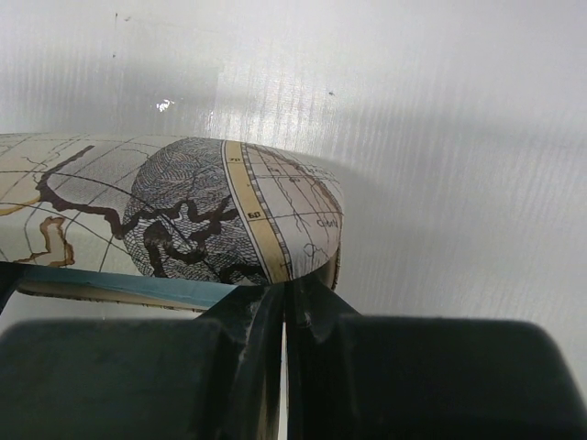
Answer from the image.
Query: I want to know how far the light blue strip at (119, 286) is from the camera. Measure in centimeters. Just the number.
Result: 15.7
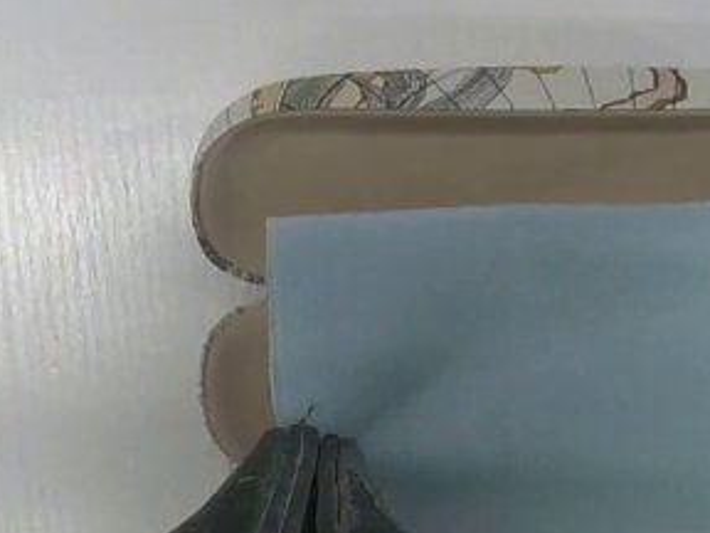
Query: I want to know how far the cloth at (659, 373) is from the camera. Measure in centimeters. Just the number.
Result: 15.9
